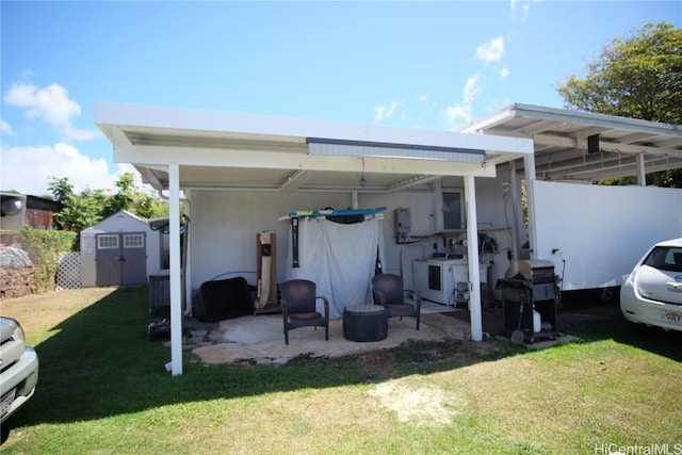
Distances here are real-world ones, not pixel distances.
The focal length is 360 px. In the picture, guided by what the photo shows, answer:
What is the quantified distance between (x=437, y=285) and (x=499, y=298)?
4.30 feet

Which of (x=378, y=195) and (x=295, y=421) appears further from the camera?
(x=378, y=195)

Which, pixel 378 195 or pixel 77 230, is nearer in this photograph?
pixel 378 195

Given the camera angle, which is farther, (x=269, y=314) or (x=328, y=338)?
(x=269, y=314)

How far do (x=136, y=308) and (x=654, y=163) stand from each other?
14.4m

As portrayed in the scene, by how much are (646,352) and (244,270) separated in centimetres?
717

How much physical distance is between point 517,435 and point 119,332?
20.5 feet

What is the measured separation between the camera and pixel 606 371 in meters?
4.04

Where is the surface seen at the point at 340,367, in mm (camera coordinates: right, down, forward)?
(-6, 1666, 4355)

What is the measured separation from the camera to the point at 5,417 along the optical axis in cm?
256

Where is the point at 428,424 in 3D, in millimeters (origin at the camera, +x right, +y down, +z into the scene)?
(714, 1602, 2965)

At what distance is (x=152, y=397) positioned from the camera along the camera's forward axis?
139 inches

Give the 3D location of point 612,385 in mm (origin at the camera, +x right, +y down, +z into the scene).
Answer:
(2720, 1582, 3660)

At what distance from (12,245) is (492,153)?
533 inches

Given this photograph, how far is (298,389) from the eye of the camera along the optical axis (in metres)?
3.71

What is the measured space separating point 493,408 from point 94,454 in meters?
3.17

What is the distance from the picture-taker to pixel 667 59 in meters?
9.59

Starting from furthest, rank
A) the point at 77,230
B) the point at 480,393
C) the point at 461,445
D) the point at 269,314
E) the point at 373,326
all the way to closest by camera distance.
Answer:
1. the point at 77,230
2. the point at 269,314
3. the point at 373,326
4. the point at 480,393
5. the point at 461,445

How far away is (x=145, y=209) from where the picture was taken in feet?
67.2

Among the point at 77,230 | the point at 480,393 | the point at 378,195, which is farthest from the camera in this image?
the point at 77,230

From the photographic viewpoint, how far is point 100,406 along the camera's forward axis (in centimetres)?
336

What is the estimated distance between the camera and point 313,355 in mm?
4828

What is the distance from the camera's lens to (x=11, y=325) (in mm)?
3008
